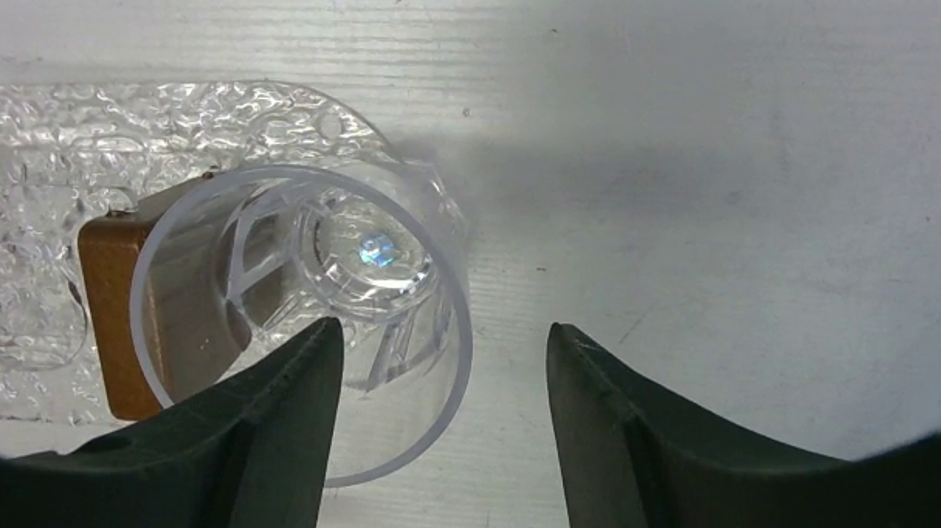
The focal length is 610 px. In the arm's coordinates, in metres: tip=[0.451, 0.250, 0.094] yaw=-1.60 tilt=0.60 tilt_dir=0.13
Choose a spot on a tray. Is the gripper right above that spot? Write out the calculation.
Tray: pixel (24, 307)
Where the gripper would land: (468, 246)
Offset right in the picture ~ -0.189 m
Offset up in the picture ~ -0.034 m
Picture right, in the arm's axes = (cos(yaw), sin(yaw)) = (cos(-1.60), sin(-1.60)) = (-0.029, -1.000)
Picture up, in the arm's axes = (-sin(yaw), cos(yaw)) = (1.000, -0.029)
Move = offset right * picture right + offset up * picture up = -0.189 * (-0.029, -1.000) + (-0.034) * (1.000, -0.029) = (-0.029, 0.190) m
Target = tip + move = (0.451, 0.250) + (-0.029, 0.190) = (0.422, 0.440) m
Distance to move = sqrt((-0.029)**2 + 0.190**2) = 0.192 m
Lined up (within 0.02 m)? 0.192 >= 0.02, so no
